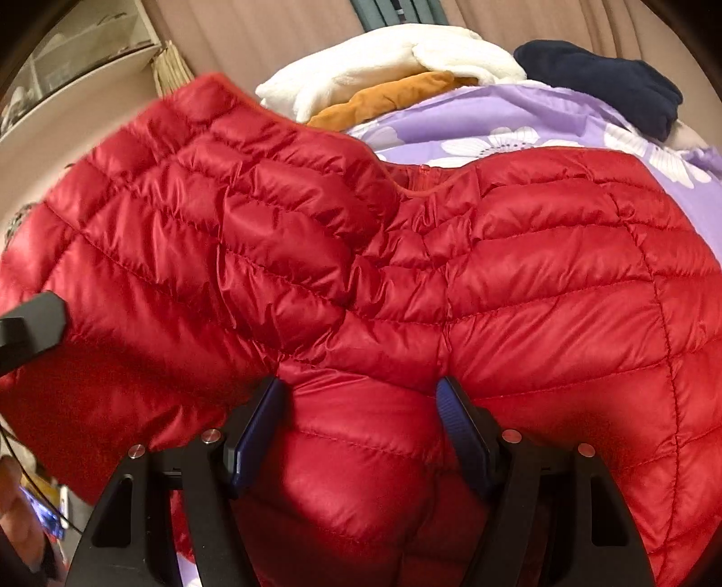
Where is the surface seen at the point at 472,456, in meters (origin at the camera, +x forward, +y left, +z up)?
(0.070, -0.032, -0.042)

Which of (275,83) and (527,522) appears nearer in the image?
(527,522)

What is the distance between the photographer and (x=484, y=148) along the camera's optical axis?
312 mm

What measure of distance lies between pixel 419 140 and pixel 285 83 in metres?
0.308

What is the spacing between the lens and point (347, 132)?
433 millimetres

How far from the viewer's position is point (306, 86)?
1.318 feet

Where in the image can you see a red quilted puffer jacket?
[497, 279]

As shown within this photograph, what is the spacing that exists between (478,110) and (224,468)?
0.492 m

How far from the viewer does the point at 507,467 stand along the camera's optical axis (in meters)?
0.061

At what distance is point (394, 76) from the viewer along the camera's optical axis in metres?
0.372

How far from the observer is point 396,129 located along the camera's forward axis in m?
0.391

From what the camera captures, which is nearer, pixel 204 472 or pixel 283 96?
pixel 204 472

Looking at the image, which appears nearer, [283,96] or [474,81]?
[474,81]

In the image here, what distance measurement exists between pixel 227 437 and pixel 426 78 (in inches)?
20.52

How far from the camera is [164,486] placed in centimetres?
5.5

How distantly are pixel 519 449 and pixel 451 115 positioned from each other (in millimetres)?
457

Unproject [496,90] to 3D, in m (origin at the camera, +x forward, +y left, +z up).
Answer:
(0.296, -0.207, 0.342)

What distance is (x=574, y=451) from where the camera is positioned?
5.8 cm
